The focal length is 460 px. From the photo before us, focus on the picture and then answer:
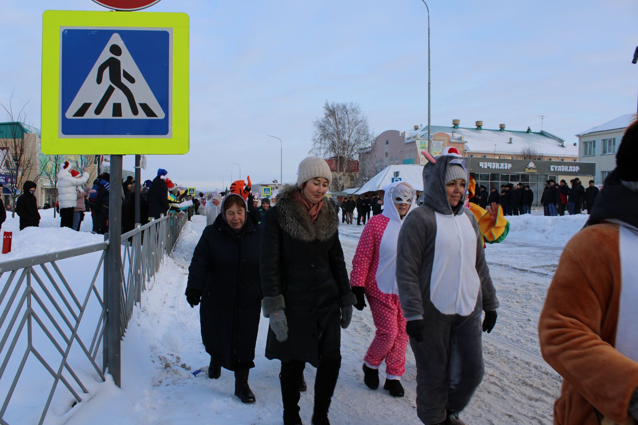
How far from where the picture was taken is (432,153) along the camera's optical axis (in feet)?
98.0

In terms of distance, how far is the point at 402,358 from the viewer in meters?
3.97

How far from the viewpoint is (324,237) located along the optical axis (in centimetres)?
320

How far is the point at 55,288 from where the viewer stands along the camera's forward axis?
281 cm

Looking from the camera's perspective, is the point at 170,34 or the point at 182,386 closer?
the point at 170,34

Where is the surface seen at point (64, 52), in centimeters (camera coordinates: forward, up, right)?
(303, 106, -168)

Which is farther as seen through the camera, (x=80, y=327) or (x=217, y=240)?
(x=217, y=240)

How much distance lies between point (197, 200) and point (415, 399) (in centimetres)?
4092

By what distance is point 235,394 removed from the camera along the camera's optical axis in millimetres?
3816

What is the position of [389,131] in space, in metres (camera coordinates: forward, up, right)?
(66.42, 11.78, 10.17)

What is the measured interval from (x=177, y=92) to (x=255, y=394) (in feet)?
8.25

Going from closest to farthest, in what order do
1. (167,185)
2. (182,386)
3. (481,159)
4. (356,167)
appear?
(182,386) → (167,185) → (481,159) → (356,167)

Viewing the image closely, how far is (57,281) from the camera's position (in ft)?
9.55

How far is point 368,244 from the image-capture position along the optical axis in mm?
4252

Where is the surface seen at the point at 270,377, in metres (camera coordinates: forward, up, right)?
(4.31, -1.56, -0.46)

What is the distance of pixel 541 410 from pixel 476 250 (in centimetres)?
153

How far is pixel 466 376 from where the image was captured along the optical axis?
2.89 meters

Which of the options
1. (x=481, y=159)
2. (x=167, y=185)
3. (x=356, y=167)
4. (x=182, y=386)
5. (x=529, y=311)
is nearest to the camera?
(x=182, y=386)

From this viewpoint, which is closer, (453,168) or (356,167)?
(453,168)

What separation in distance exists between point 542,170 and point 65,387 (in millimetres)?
41505

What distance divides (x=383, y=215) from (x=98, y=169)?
34.9 feet

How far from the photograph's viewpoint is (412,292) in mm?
2905

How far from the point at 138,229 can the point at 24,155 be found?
21.5 metres
